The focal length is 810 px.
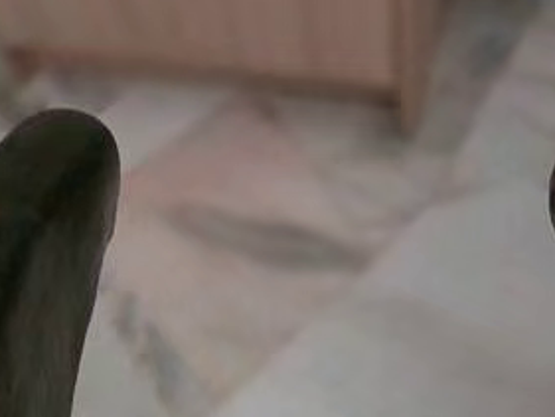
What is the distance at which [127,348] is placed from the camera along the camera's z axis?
2.819ft

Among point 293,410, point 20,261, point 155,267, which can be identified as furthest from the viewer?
point 155,267

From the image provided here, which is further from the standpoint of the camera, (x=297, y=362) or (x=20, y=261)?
(x=297, y=362)

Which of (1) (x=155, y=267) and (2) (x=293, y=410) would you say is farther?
(1) (x=155, y=267)

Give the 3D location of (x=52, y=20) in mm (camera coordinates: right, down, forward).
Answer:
(-277, -230, 971)

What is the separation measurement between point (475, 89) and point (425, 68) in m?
0.084

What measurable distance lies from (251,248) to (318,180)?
0.117m

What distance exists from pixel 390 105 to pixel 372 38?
0.150 meters

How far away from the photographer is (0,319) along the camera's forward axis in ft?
0.213

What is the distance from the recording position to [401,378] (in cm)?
80.5

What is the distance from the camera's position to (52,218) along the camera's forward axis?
7.9cm

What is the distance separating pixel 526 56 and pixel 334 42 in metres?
0.299

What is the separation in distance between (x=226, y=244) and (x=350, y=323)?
0.560 feet

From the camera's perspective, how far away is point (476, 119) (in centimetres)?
97.1

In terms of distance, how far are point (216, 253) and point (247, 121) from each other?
0.195 m

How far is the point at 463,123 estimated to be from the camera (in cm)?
97.2

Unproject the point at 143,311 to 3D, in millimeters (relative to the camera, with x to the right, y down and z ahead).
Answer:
(-145, 110, 883)

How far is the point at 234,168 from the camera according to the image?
38.48 inches

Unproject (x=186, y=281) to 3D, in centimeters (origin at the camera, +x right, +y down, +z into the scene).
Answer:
(-10.0, 8.0, 89.7)

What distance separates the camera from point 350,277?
87.3cm

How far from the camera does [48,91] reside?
1.099m

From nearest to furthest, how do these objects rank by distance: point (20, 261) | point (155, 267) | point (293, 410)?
point (20, 261)
point (293, 410)
point (155, 267)

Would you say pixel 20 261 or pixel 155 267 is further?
pixel 155 267
